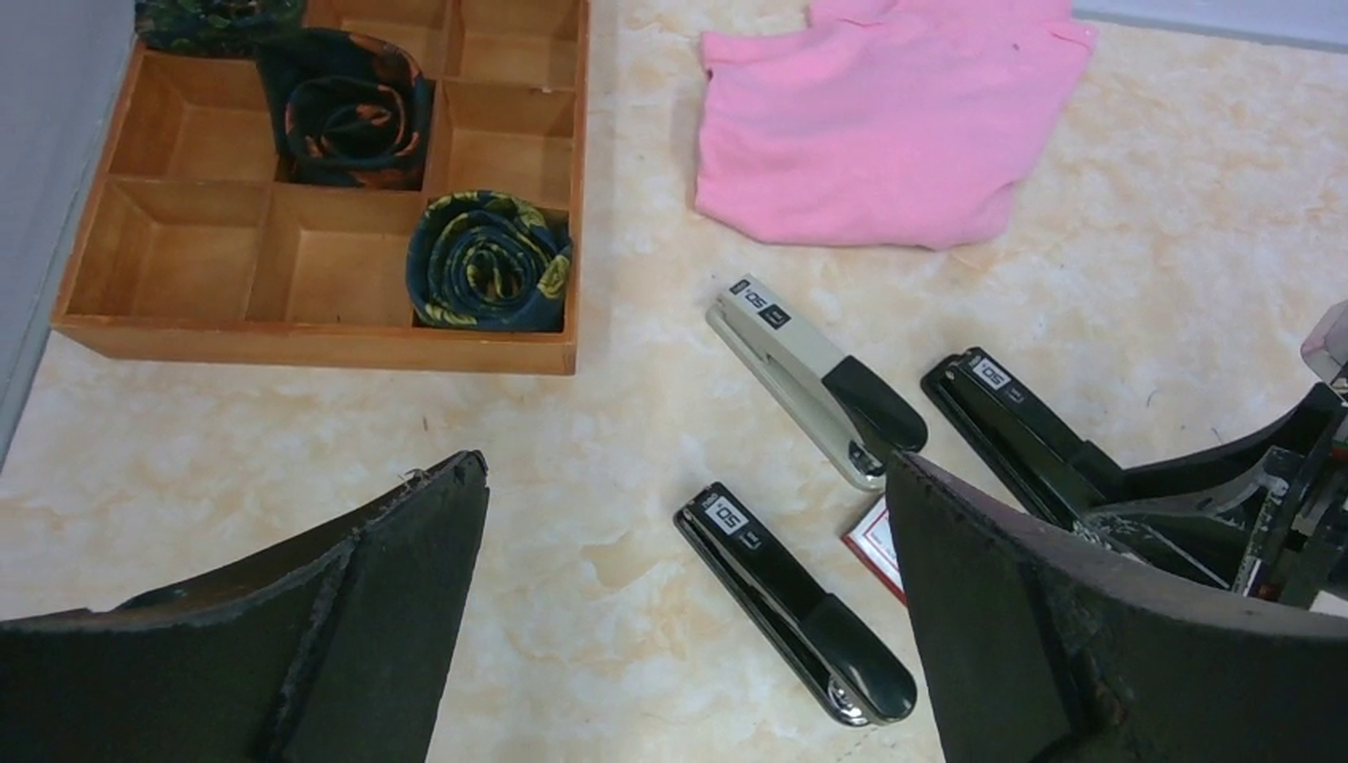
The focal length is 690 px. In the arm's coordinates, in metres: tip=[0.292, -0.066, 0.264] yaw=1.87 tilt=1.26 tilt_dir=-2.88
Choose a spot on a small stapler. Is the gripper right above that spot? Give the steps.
Small stapler: at (863, 425)
Going straight down, the gripper lands at: (633, 587)
Gap right in the picture ≈ 0.119 m
Gap up in the picture ≈ 0.081 m
Picture right, in the arm's axes = (cos(yaw), sin(yaw)) = (cos(1.87), sin(1.87)) = (-0.295, 0.956)
Picture up, in the arm's axes = (-sin(yaw), cos(yaw)) = (-0.956, -0.295)
Move = gap right * picture right + gap up * picture up = 0.119 * (-0.295, 0.956) + 0.081 * (-0.956, -0.295) = (-0.113, 0.090) m
New position = tip + move = (0.292, -0.066) + (-0.113, 0.090) = (0.179, 0.024) m
Distance to move = sqrt((-0.113)^2 + 0.090^2) = 0.144 m
Lined up (within 0.02 m)? 0.144 >= 0.02, so no
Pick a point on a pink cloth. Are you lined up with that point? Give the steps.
Pink cloth: at (883, 112)
Going straight down, the gripper lands at: (633, 587)
Gap right in the picture ≈ 0.152 m
Gap up in the picture ≈ 0.300 m
Picture right, in the arm's axes = (cos(yaw), sin(yaw)) = (cos(1.87), sin(1.87)) = (-0.295, 0.956)
Picture up, in the arm's axes = (-sin(yaw), cos(yaw)) = (-0.956, -0.295)
Move = gap right * picture right + gap up * picture up = 0.152 * (-0.295, 0.956) + 0.300 * (-0.956, -0.295) = (-0.332, 0.057) m
New position = tip + move = (0.292, -0.066) + (-0.332, 0.057) = (-0.040, -0.009) m
Distance to move = sqrt((-0.332)^2 + 0.057^2) = 0.337 m
Lined up (within 0.02 m)? 0.337 >= 0.02, so no
